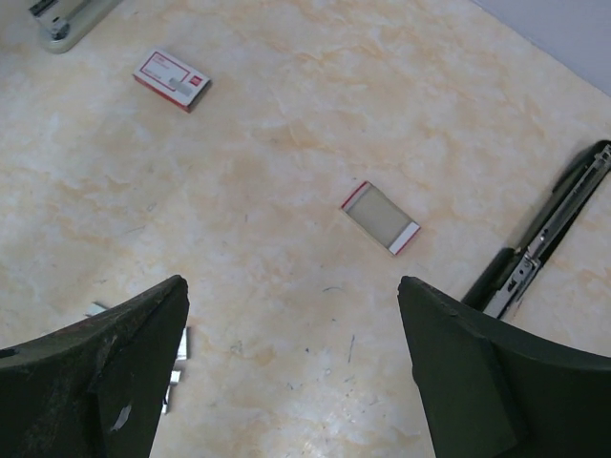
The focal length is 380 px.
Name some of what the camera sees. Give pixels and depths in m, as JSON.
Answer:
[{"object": "red-and-white box", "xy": [172, 78], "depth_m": 0.366}, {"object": "black stapler-like bar", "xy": [539, 239], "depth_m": 0.330}]

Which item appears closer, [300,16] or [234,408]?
[234,408]

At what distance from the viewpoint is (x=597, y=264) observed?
35.2cm

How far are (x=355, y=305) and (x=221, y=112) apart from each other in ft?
0.754

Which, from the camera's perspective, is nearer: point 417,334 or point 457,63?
point 417,334

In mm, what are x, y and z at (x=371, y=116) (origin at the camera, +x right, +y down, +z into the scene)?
(67, -116, 376)

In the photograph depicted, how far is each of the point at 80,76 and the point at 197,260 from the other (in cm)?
22.9

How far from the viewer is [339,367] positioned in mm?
329

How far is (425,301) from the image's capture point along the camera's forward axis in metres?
0.120

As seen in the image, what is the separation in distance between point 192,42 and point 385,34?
0.667 feet

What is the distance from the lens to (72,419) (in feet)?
0.233

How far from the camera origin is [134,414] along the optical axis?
0.323ft

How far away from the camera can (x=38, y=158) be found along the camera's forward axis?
0.361m

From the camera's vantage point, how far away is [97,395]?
8.0cm

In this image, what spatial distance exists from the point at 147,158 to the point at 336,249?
0.666 feet

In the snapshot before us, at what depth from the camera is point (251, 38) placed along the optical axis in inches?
15.36

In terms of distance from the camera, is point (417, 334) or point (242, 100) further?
point (242, 100)

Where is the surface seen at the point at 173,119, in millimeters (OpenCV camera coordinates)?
(-132, -112, 371)
